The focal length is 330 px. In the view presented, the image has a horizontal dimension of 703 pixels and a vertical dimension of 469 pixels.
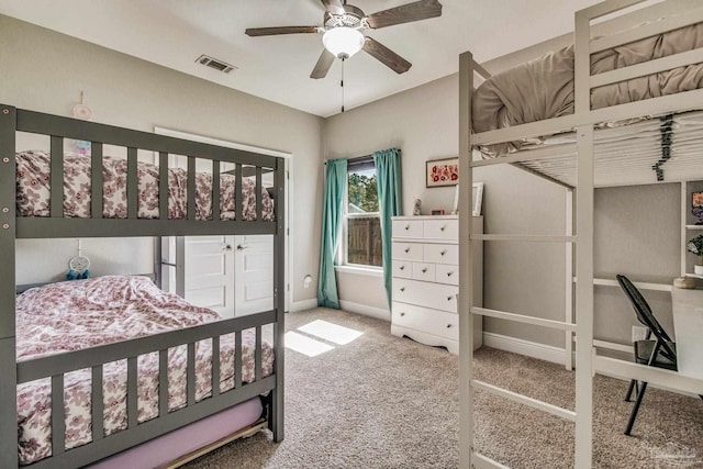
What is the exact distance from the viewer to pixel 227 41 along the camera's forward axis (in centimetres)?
281

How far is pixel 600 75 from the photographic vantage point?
42.6 inches

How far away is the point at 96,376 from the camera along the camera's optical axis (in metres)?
1.21

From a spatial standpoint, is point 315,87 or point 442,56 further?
point 315,87

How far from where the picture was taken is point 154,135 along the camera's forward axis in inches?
54.1

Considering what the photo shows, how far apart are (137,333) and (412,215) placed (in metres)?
2.65

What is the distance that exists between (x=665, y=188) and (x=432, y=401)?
222cm

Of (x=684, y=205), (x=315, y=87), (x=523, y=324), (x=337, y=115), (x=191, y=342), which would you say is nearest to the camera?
(x=191, y=342)

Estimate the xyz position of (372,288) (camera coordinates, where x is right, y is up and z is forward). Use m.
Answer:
(0.28, -0.69, 4.19)

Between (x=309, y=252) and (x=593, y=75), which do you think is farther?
(x=309, y=252)

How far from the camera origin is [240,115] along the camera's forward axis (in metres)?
3.92

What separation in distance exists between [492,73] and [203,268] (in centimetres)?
362

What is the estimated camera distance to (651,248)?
7.79 ft

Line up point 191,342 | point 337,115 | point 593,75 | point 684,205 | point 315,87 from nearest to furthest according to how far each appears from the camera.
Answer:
point 593,75 < point 191,342 < point 684,205 < point 315,87 < point 337,115

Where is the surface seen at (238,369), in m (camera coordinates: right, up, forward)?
(-0.56, -0.67, 1.62)

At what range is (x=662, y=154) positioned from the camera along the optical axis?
1544mm

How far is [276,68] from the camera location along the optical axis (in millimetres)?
3295

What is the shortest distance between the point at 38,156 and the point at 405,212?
3217 millimetres

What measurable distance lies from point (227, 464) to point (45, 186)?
4.72ft

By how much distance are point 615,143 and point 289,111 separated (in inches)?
150

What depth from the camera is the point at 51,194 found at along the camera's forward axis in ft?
3.75

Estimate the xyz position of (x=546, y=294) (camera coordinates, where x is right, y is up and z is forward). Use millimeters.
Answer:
(1700, -527, 2844)

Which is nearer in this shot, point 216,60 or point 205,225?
point 205,225
